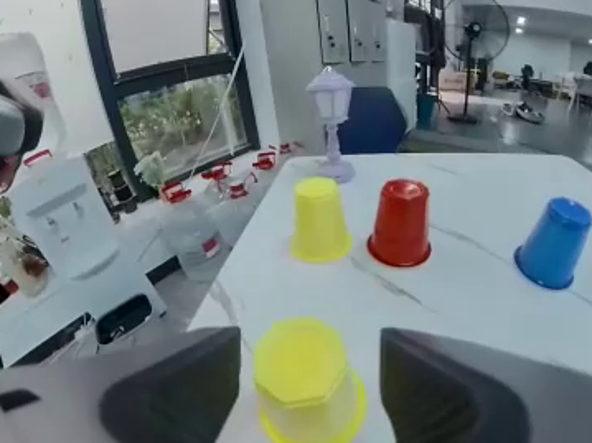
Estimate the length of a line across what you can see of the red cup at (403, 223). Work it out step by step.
True size: about 5.4 cm
Edges: (375, 223), (427, 223)
Size in pixels = 427 - 375 = 52 px
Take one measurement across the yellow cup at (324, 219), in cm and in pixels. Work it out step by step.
True size: about 5.4 cm
Edges: (294, 219), (343, 219)
Size in pixels = 343 - 294 = 49 px
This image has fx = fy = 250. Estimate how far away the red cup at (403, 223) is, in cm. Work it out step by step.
Depth = focal length * true size / size in pixels = 250 * 5.4 / 52 = 26.0 cm
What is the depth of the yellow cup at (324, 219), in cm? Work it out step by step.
Depth = focal length * true size / size in pixels = 250 * 5.4 / 49 = 27.6 cm
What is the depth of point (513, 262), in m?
0.23
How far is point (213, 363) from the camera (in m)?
0.08
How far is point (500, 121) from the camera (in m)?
2.53
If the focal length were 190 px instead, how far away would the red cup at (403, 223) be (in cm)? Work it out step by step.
Depth = focal length * true size / size in pixels = 190 * 5.4 / 52 = 19.7 cm
